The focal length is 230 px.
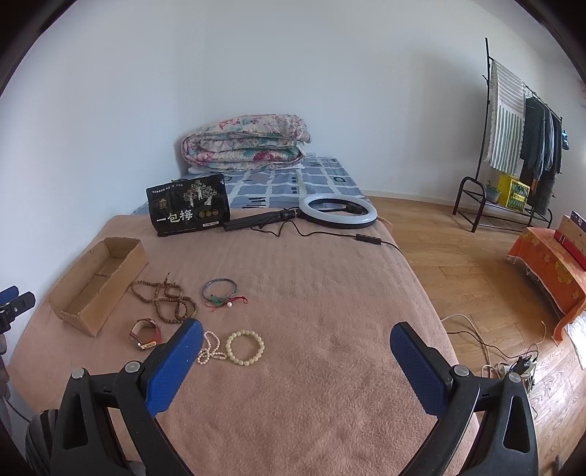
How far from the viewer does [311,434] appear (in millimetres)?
208

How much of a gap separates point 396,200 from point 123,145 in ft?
6.299

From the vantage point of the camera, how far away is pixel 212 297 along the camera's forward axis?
1.299ft

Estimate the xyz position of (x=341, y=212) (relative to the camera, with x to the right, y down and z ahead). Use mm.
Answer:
(152, -134, 708)

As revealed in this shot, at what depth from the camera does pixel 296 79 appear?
1266 millimetres

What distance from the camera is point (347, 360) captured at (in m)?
0.297

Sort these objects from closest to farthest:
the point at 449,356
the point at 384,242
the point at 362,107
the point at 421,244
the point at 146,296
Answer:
the point at 449,356 → the point at 146,296 → the point at 384,242 → the point at 421,244 → the point at 362,107

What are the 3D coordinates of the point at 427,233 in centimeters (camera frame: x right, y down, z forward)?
(87.3, -13.9, 129.9)

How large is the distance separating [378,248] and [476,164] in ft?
6.564

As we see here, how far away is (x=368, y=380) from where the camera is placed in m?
0.267

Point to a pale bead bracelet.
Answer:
(244,347)

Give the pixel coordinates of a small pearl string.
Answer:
[210,347]

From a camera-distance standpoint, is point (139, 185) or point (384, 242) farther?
point (139, 185)

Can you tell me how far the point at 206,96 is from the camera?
130.2 centimetres

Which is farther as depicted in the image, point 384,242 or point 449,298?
point 449,298

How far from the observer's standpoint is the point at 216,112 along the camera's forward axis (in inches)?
54.76

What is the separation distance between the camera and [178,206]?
1.859ft

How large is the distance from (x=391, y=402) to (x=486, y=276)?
116.1 cm

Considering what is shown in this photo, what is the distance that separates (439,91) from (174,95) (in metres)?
1.963
